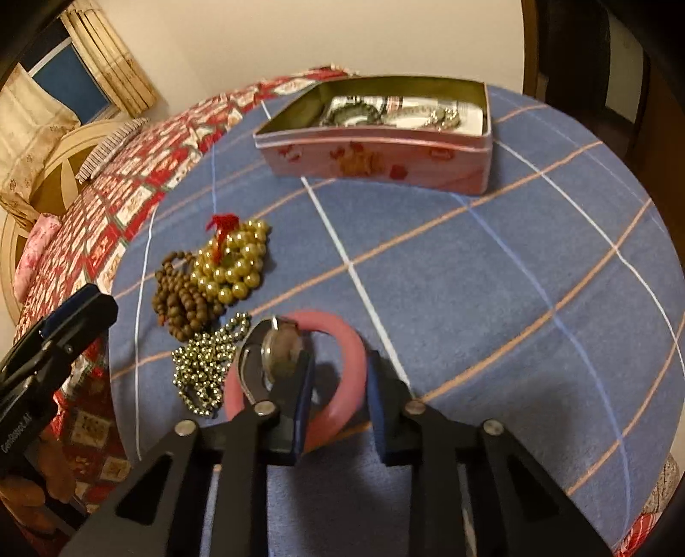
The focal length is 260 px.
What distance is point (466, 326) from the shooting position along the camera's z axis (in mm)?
120

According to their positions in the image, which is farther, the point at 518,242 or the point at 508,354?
the point at 518,242

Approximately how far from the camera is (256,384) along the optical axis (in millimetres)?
119

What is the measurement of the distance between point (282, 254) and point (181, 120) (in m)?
0.874

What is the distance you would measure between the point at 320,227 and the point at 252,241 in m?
0.048

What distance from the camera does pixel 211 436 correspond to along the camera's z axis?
0.211 ft

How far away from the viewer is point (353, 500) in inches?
3.55

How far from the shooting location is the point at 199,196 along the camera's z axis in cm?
25.1

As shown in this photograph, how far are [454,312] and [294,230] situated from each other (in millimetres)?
122

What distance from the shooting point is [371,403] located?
91mm

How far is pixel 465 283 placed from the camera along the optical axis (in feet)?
0.429

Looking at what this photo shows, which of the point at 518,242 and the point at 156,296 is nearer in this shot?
the point at 518,242

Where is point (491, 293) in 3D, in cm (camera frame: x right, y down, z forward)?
(8.5, 0.0, 12.3)

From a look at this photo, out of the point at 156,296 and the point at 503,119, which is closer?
the point at 156,296

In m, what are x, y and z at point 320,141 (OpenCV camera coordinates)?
(-0.011, -0.114, 0.175)

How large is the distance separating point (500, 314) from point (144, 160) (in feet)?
2.785

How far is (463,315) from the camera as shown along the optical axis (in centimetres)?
12.3
